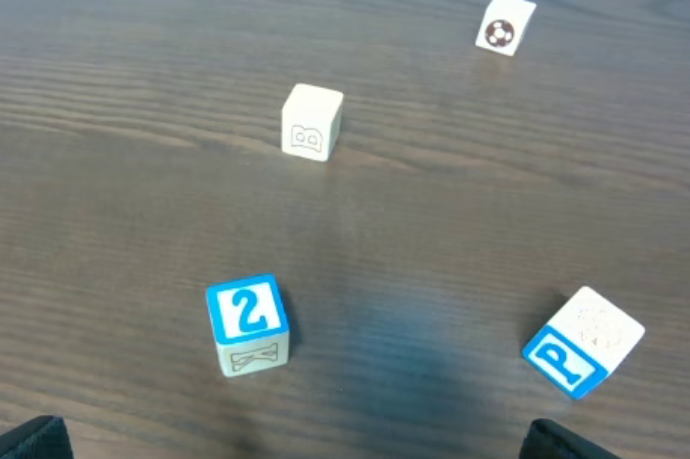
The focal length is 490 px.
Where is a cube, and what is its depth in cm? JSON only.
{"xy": [591, 335], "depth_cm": 20.0}
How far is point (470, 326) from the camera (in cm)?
23.6
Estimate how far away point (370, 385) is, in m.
0.217
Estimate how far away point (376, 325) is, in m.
0.235
